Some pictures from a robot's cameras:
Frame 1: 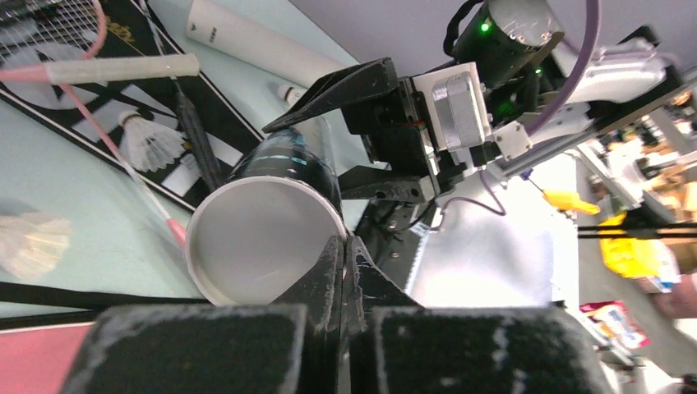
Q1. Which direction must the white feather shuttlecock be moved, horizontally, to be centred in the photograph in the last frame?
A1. right

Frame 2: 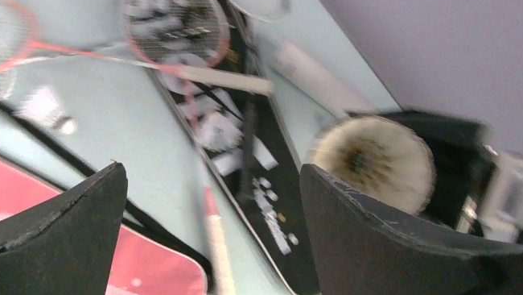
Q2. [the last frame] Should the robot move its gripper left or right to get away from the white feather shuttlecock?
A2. left

